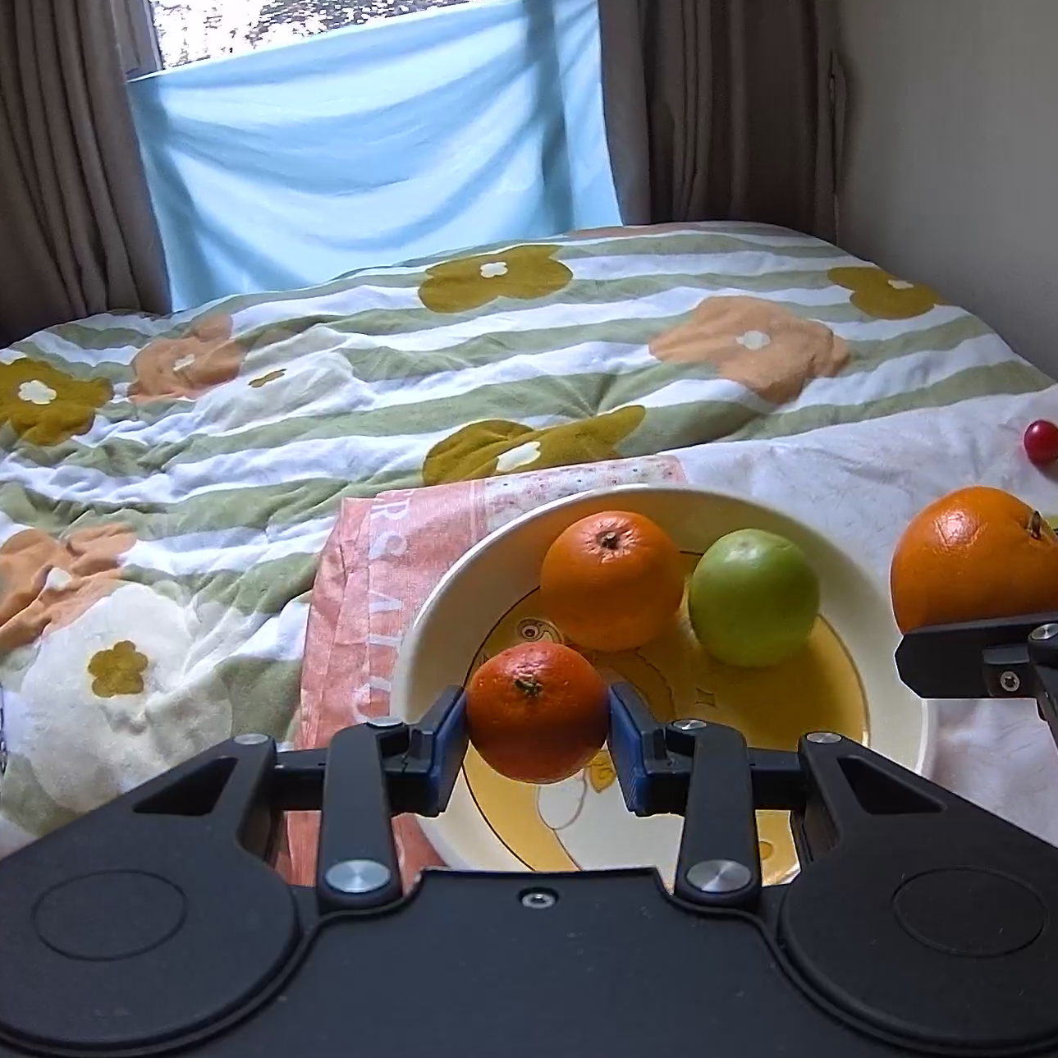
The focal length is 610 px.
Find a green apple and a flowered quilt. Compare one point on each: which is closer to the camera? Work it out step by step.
Green apple: pixel (753, 593), depth ≈ 21.1 cm
Flowered quilt: pixel (120, 492), depth ≈ 71.3 cm
Compare the depths: 21.1 < 71.3
Closer: green apple
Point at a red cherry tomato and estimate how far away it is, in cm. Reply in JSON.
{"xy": [1045, 441], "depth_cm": 30.1}
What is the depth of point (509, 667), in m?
0.142
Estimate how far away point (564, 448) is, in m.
0.627
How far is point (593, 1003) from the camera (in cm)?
4.3
